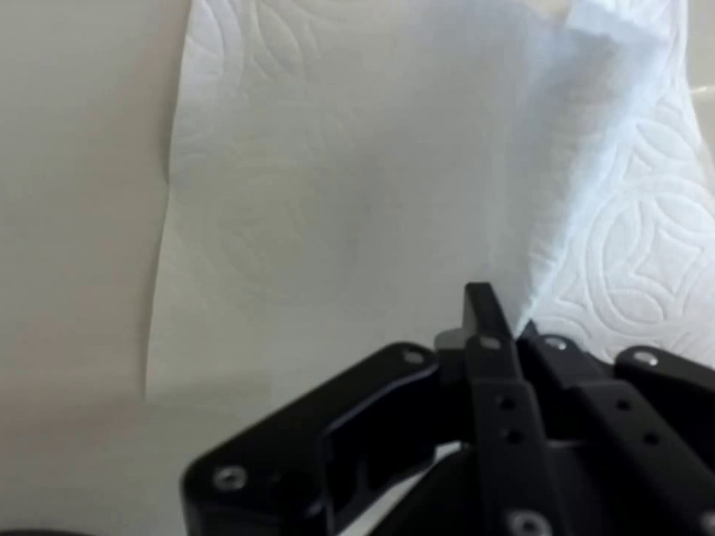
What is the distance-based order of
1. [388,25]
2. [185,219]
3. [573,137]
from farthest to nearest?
[185,219] → [388,25] → [573,137]

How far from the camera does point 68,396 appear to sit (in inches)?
9.05

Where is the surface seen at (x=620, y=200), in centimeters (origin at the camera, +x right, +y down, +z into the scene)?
(8.9, -2.3, 18.1)

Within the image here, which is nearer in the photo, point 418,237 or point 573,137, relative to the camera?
point 573,137

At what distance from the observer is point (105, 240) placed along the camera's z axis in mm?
206

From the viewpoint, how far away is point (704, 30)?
17.5 cm

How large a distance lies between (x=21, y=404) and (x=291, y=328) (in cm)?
11.7

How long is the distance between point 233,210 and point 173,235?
1.00 inches

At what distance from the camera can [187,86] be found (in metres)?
0.182

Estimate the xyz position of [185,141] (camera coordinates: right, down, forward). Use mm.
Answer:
(-58, -43, 188)

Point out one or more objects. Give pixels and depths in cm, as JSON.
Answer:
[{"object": "counter", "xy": [36, 187], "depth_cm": 19.9}]

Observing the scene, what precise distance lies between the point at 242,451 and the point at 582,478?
5.6 centimetres

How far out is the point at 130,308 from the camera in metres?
0.216

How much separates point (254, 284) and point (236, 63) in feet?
0.256

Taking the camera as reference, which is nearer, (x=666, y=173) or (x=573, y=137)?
(x=573, y=137)

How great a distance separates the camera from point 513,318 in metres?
0.144

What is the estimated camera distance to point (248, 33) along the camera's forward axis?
173 mm

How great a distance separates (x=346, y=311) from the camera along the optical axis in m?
0.208
